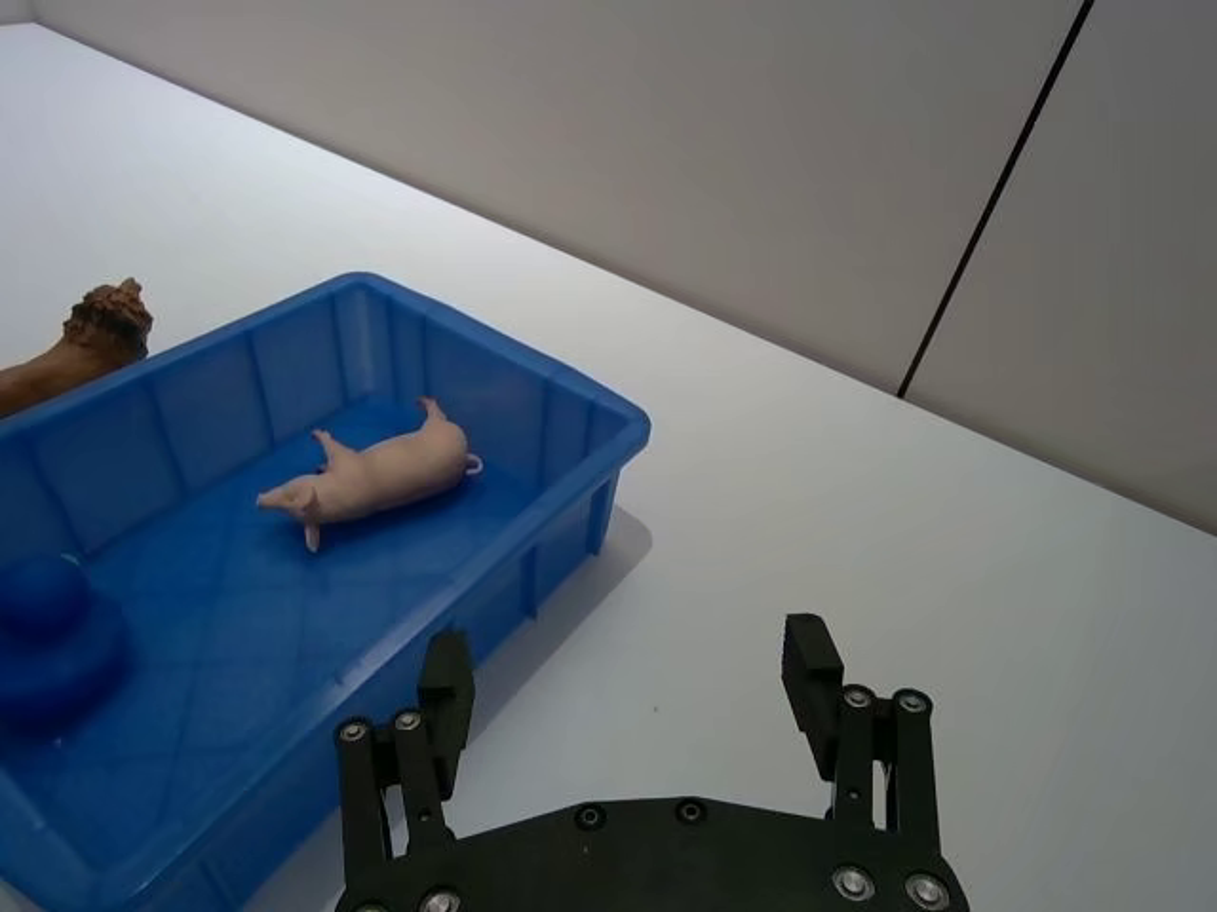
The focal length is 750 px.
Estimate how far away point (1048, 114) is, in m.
0.367
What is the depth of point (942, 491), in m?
0.411
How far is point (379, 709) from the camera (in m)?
0.235
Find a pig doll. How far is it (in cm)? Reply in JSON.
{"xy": [404, 470], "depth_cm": 33.4}
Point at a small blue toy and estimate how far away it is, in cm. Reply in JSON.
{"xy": [61, 631], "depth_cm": 24.3}
